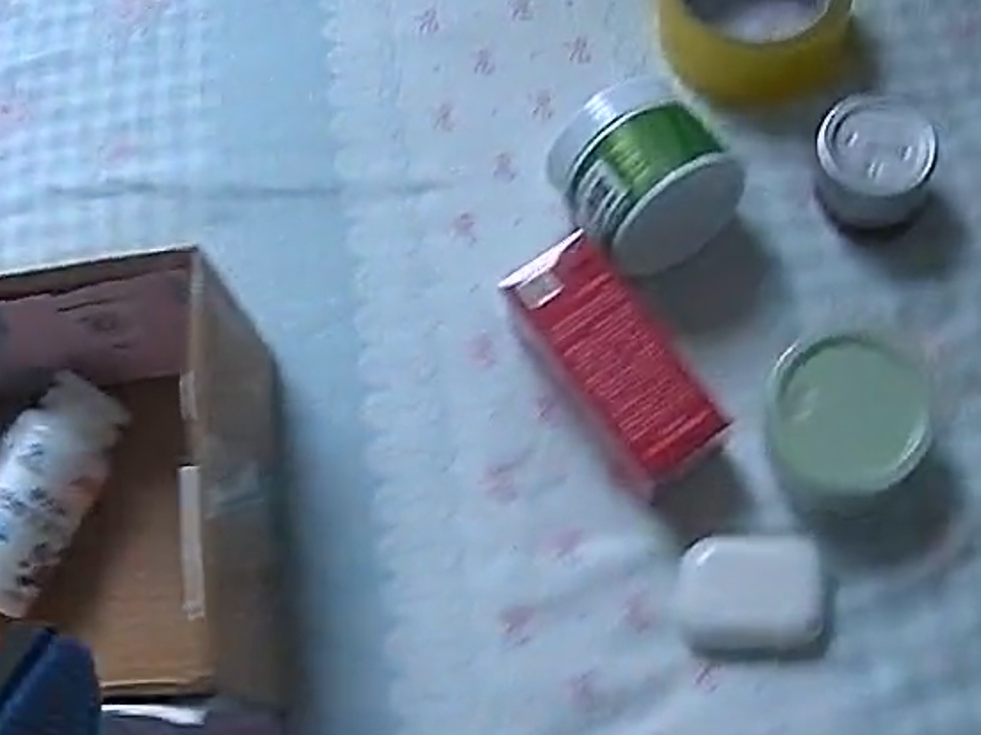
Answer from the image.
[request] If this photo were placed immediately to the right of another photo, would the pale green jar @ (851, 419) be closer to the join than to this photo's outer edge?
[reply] no
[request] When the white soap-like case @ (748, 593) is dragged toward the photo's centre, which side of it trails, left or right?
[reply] right
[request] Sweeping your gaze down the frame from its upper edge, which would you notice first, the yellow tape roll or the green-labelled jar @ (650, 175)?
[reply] the yellow tape roll
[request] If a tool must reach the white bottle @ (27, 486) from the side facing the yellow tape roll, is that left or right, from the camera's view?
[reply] right
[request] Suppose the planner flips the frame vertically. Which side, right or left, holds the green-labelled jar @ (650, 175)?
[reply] right
